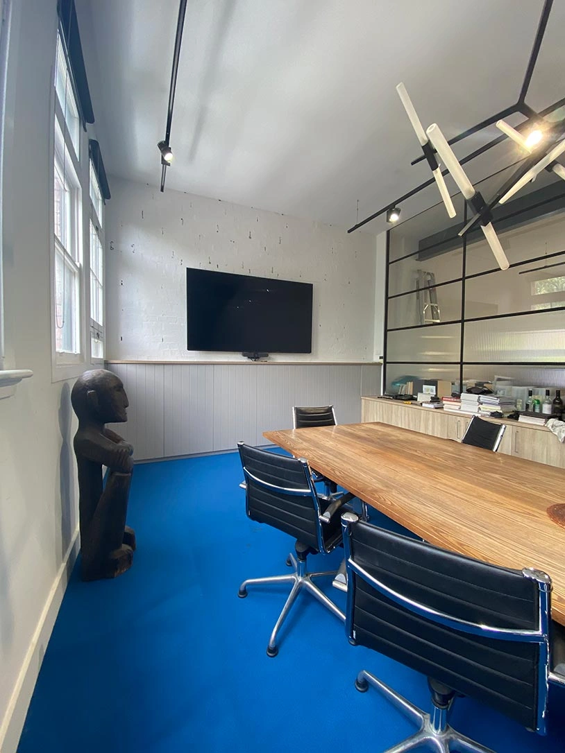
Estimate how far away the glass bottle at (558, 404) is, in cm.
288.9
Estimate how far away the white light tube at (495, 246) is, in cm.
172.5
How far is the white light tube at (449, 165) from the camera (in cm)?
143.2
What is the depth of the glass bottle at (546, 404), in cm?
293.8
